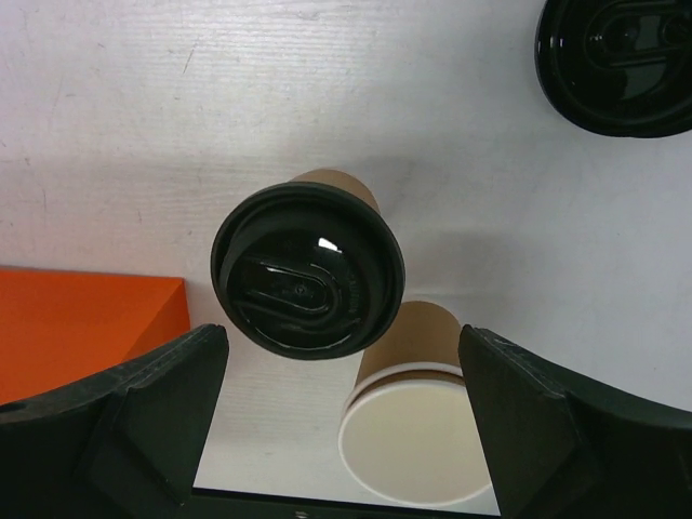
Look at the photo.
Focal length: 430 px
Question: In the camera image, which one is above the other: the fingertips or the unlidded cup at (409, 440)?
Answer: the fingertips

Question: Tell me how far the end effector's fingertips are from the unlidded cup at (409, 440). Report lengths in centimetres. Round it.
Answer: 11 cm

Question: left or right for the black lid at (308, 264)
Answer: left

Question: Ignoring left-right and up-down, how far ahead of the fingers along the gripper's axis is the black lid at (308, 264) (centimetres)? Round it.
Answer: 3 cm

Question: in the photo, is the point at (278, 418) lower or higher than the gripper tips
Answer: lower

